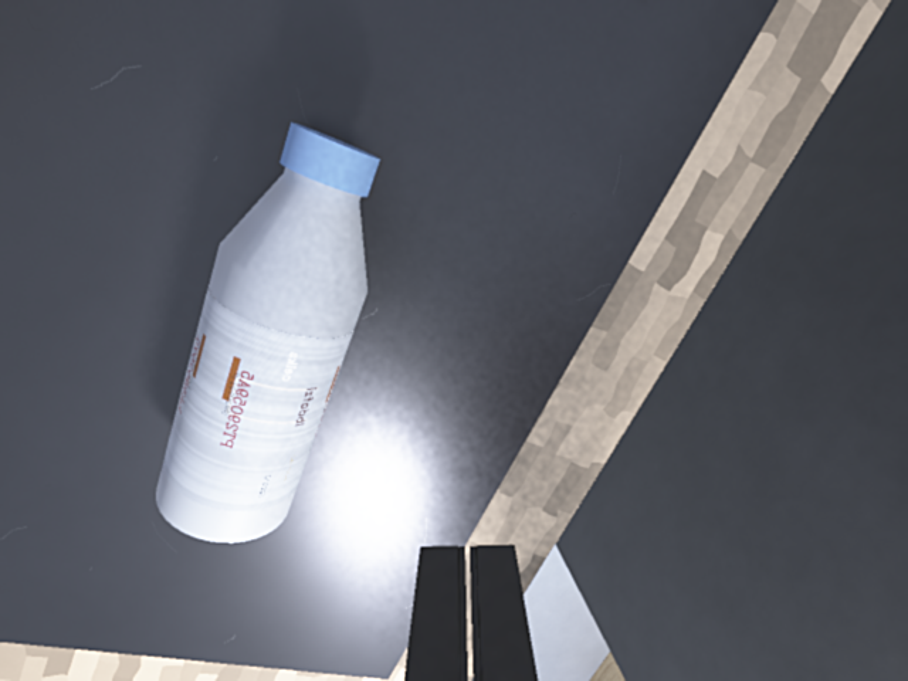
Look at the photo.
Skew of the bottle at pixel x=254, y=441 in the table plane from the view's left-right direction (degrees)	67
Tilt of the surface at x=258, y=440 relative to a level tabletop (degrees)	10
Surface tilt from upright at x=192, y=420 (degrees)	44
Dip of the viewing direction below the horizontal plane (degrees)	64
